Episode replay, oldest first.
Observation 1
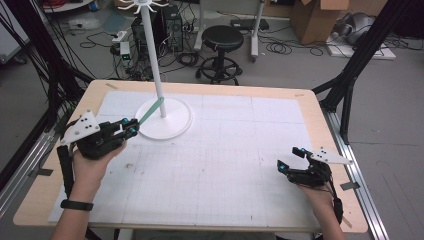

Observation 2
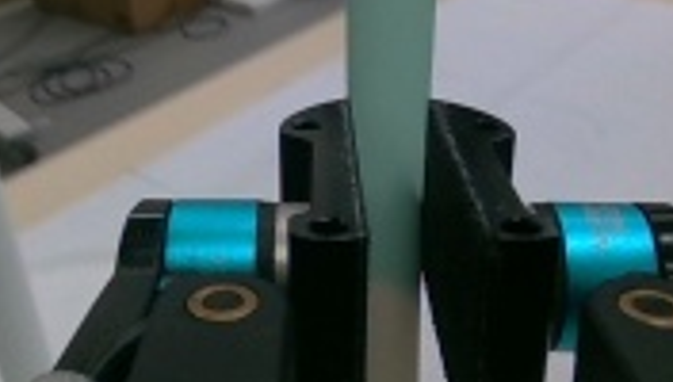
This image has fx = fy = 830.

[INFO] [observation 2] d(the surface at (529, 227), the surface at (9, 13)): 280 centimetres
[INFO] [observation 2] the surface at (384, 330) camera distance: 10 centimetres
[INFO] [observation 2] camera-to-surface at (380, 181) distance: 10 centimetres
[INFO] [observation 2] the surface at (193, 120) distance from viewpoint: 55 centimetres
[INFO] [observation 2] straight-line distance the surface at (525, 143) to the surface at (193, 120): 22 centimetres
